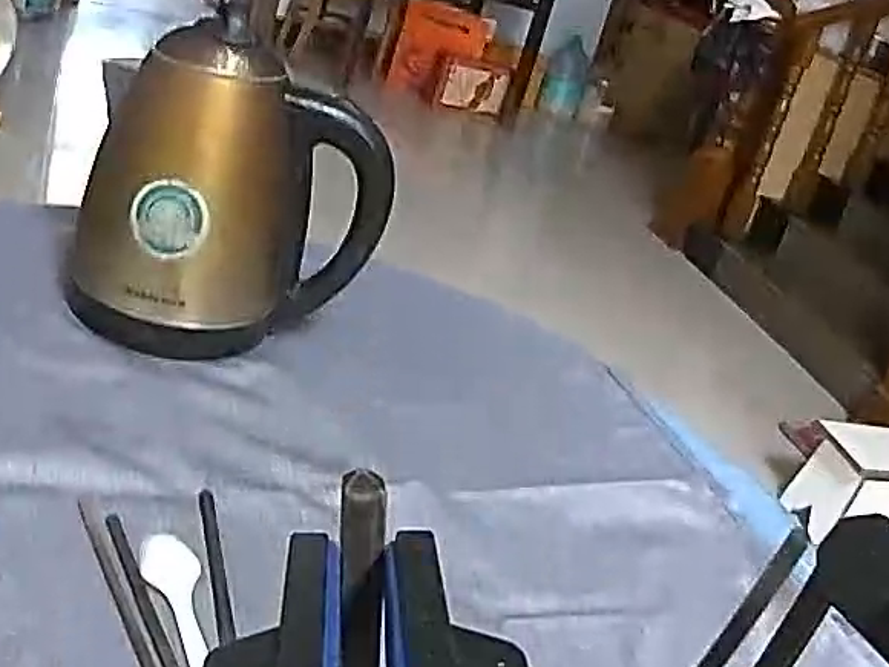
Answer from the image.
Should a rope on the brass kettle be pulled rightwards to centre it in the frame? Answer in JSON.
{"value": "yes"}
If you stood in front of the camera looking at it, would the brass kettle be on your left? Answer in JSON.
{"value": "no"}
